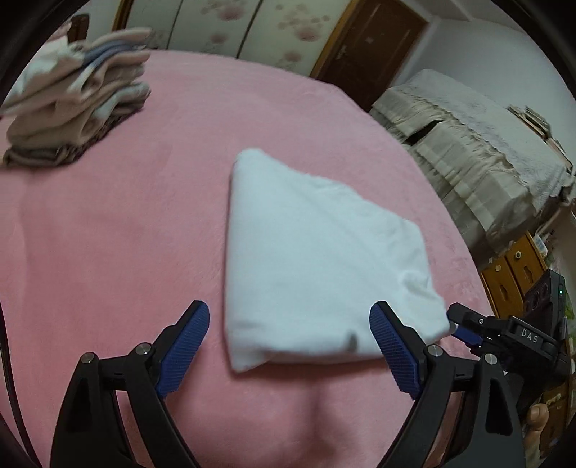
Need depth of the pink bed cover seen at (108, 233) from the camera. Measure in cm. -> ~15.6 centimetres
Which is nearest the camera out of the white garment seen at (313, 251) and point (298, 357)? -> point (298, 357)
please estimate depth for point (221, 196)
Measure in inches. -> ~9.3 inches
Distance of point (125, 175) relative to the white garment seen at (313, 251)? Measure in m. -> ~0.229 metres
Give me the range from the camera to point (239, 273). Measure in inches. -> ~6.2 inches
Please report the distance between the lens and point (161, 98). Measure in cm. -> ~37.9 centimetres
